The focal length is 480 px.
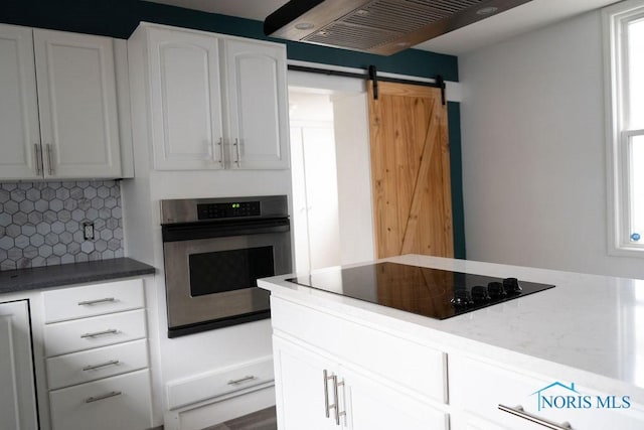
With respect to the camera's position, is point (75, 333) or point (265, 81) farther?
point (265, 81)

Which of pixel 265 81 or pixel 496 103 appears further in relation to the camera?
pixel 496 103

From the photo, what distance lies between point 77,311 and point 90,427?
570 millimetres

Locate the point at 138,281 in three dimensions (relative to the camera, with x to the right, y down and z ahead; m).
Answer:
(-0.93, 0.34, 2.45)

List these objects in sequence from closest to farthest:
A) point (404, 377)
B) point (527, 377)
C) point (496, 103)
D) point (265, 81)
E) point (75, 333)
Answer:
1. point (527, 377)
2. point (404, 377)
3. point (75, 333)
4. point (265, 81)
5. point (496, 103)

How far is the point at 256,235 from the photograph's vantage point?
8.98 ft

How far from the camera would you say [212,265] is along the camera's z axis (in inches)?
103

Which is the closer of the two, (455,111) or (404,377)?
(404,377)

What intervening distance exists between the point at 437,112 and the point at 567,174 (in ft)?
3.91

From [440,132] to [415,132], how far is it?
306 millimetres

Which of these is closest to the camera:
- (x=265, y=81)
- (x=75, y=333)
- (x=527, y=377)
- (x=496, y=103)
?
(x=527, y=377)

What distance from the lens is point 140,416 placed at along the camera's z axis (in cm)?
246

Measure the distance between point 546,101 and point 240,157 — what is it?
97.3 inches

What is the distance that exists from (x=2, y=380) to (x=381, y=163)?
2814 mm

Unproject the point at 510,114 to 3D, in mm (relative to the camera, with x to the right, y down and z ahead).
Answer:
(1558, -831, 3998)

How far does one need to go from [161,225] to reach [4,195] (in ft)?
3.10

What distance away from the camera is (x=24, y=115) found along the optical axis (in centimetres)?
241

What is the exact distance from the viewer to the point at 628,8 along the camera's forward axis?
3.18 meters

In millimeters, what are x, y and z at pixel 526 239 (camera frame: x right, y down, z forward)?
(1666, 196, 3939)

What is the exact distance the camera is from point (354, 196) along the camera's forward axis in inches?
157

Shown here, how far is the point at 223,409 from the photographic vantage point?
2.67 metres

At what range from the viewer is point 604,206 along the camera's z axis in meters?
3.41

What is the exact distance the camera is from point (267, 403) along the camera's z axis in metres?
2.80
